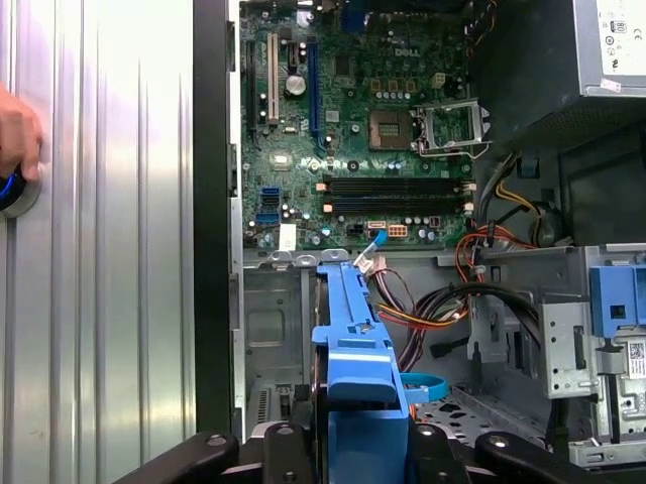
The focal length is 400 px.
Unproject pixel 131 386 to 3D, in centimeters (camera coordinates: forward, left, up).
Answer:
(37.8, 18.2, -13.3)

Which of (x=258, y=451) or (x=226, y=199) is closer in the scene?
(x=258, y=451)

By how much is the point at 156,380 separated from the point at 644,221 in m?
0.455

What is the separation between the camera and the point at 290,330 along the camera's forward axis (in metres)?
0.393

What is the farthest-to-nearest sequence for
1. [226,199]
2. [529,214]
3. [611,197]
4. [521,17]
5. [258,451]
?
[529,214] → [611,197] → [521,17] → [226,199] → [258,451]

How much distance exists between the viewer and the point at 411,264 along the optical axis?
15.96 inches

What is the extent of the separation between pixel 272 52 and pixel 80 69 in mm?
190

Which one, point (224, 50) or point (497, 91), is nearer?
point (224, 50)

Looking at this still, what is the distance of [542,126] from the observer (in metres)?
0.331

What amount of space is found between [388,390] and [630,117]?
1.111ft

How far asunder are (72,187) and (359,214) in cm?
27.9

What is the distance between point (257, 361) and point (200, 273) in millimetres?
192

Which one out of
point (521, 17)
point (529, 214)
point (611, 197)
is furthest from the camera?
point (529, 214)

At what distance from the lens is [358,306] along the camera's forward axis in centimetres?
15.9

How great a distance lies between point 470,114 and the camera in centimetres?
39.7

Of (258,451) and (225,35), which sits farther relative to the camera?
(225,35)

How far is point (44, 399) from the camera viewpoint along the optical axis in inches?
14.46

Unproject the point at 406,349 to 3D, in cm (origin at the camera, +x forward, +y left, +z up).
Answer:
(34.8, -7.3, -8.9)

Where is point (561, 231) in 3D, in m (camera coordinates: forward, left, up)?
(0.417, -0.252, 0.017)

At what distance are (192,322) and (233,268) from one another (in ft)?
0.617

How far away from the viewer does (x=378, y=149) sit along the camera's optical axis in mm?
400

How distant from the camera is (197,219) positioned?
0.731 feet

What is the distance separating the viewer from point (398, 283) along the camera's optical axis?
40.1cm
